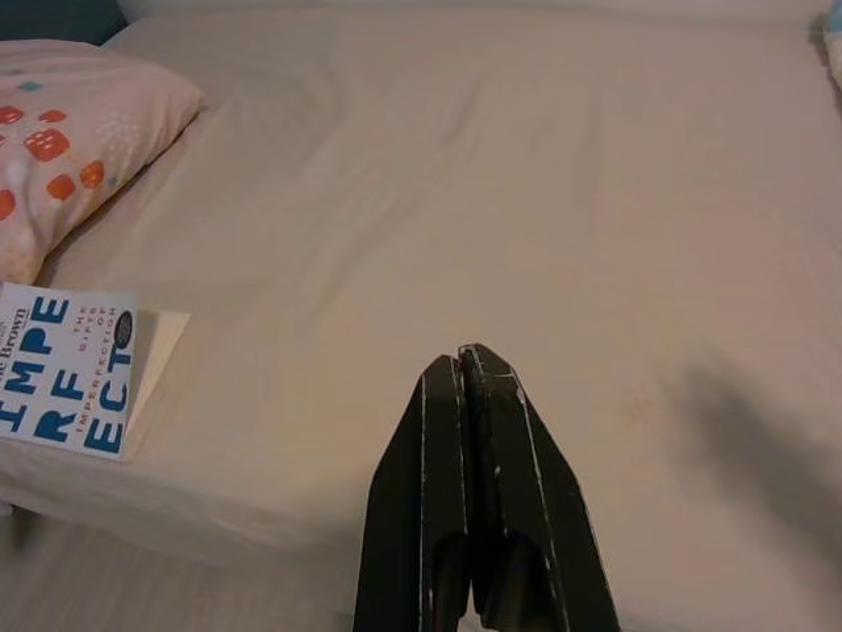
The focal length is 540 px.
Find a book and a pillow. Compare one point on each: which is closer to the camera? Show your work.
Book: pixel (66, 341), depth ≈ 49.8 cm
Pillow: pixel (88, 115), depth ≈ 64.8 cm
Compare the depths: 49.8 < 64.8
Answer: book
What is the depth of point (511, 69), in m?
0.765
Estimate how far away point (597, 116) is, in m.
0.674
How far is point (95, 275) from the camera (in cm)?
58.6
